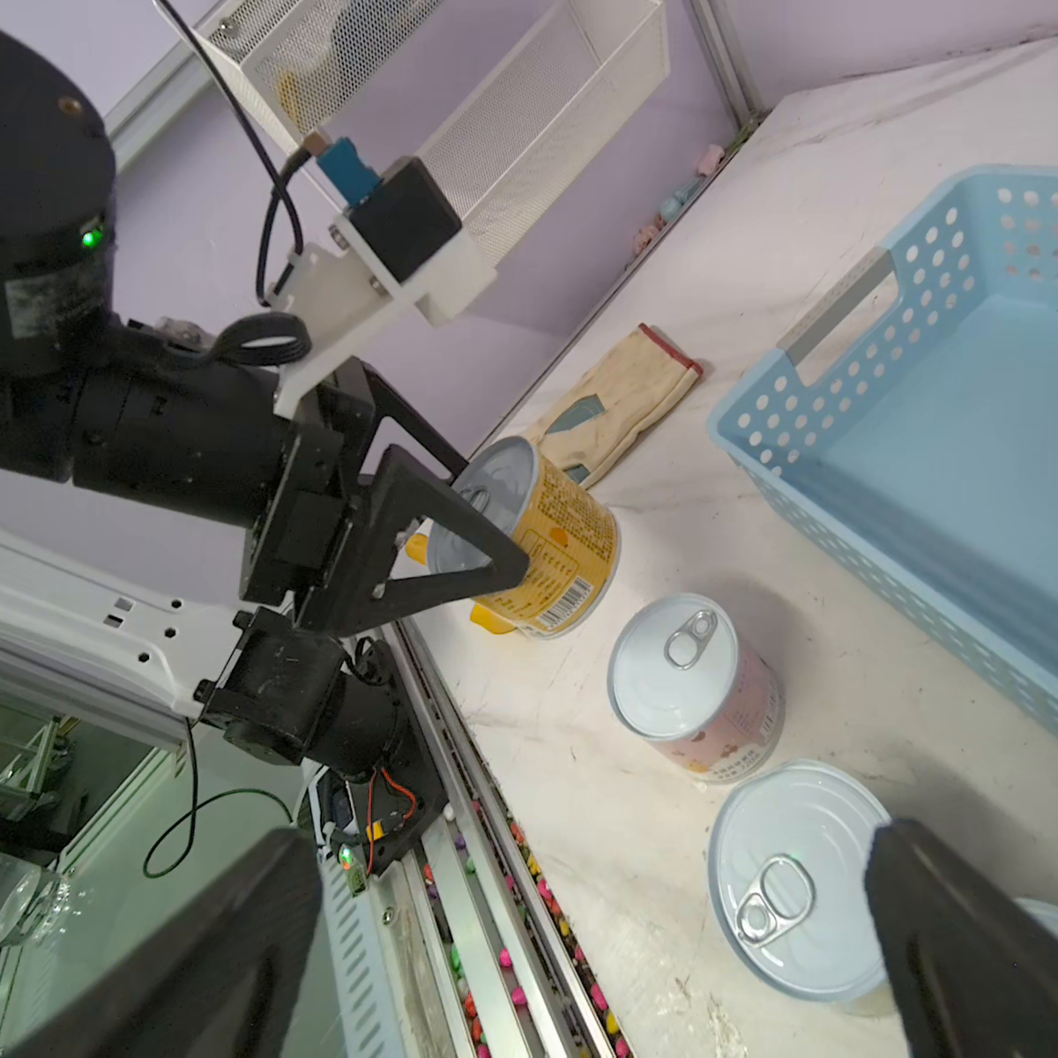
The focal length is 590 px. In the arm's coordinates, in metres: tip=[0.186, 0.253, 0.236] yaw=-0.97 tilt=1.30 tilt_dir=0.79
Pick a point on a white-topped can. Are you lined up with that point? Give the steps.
White-topped can: pixel (799, 821)
Where the gripper would land if lowered vertically: (864, 1005)
Error right in the picture ≈ -0.007 m
Error up in the picture ≈ 0.055 m
Picture right, in the arm's axes = (cos(yaw), sin(yaw)) = (cos(-0.97), sin(-0.97)) = (0.565, -0.825)
Picture up, in the arm's axes = (-sin(yaw), cos(yaw)) = (0.825, 0.565)
Move = error right × picture right + error up × picture up = -0.007 × (0.565, -0.825) + 0.055 × (0.825, 0.565) = (0.041, 0.037) m
Goal = tip + move = (0.186, 0.253) + (0.041, 0.037) = (0.227, 0.290) m
Length of the move = √(0.041² + 0.037²) = 0.055 m
Lined up (within 0.02 m)? 0.055 ≥ 0.02, so no
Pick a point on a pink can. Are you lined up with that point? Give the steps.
Pink can: pixel (693, 689)
Where the gripper would land if lowered vertically: (864, 1005)
Error right in the picture ≈ -0.044 m
Error up in the picture ≈ 0.118 m
Picture right, in the arm's axes = (cos(yaw), sin(yaw)) = (cos(-0.97), sin(-0.97)) = (0.565, -0.825)
Picture up, in the arm's axes = (-sin(yaw), cos(yaw)) = (0.825, 0.565)
Move = error right × picture right + error up × picture up = -0.044 × (0.565, -0.825) + 0.118 × (0.825, 0.565) = (0.072, 0.103) m
Goal = tip + move = (0.186, 0.253) + (0.072, 0.103) = (0.258, 0.356) m
Length of the move = √(0.072² + 0.103²) = 0.126 m
Lined up (within 0.02 m)? 0.126 ≥ 0.02, so no
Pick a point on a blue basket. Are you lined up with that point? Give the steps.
Blue basket: pixel (1057, 457)
Where the gripper would land if lowered vertically: (864, 1005)
Error right in the picture ≈ 0.150 m
Error up in the picture ≈ 0.207 m
Picture right, in the arm's axes = (cos(yaw), sin(yaw)) = (cos(-0.97), sin(-0.97)) = (0.565, -0.825)
Picture up, in the arm's axes = (-sin(yaw), cos(yaw)) = (0.825, 0.565)
Move = error right × picture right + error up × picture up = 0.150 × (0.565, -0.825) + 0.207 × (0.825, 0.565) = (0.256, -0.007) m
Goal = tip + move = (0.186, 0.253) + (0.256, -0.007) = (0.442, 0.246) m
Length of the move = √(0.256² + (-0.007)²) = 0.256 m
Lined up (within 0.02 m)? 0.256 ≥ 0.02, so no
